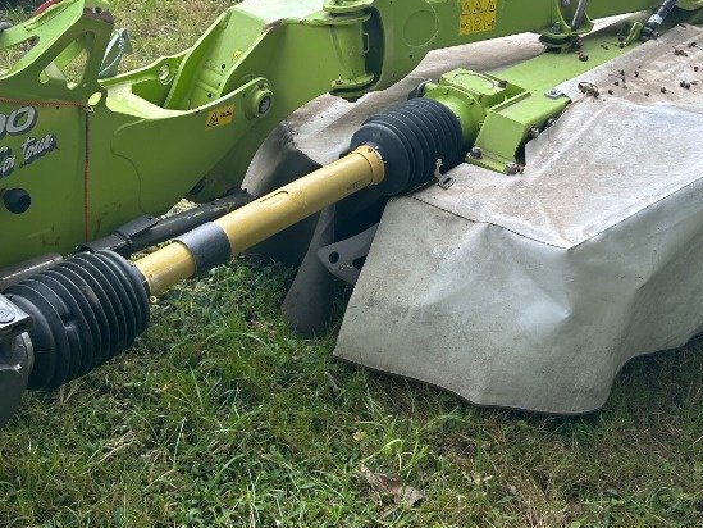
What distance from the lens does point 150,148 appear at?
9.74 ft

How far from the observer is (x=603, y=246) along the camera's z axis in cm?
306

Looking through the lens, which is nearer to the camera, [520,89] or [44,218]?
[44,218]

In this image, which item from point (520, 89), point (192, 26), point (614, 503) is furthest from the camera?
point (192, 26)

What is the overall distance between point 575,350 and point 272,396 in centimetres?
88

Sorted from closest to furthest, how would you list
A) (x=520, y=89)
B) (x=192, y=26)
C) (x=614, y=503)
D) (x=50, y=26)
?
1. (x=50, y=26)
2. (x=614, y=503)
3. (x=520, y=89)
4. (x=192, y=26)

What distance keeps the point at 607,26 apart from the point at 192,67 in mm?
2045

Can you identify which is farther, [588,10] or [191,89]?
[588,10]

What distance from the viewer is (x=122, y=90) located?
9.91 ft

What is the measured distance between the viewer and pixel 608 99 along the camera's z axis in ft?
12.7

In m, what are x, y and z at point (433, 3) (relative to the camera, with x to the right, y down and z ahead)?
(0.27, -0.85, 3.53)

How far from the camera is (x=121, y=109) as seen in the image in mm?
2855

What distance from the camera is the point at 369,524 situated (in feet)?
9.57

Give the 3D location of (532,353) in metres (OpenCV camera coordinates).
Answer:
(0.50, 0.25, 3.13)

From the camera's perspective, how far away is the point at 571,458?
10.6 ft

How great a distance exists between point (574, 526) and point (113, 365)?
1.37 m

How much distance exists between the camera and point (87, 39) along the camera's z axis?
2.60 metres

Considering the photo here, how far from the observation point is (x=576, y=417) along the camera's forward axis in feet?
11.1

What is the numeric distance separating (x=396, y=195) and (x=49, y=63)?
1.15 metres

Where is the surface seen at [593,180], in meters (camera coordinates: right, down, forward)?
(0.73, -0.26, 3.36)

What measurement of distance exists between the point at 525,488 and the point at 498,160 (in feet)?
3.29

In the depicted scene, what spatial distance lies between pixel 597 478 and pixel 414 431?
0.53 metres

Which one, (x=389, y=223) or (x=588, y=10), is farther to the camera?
(x=588, y=10)
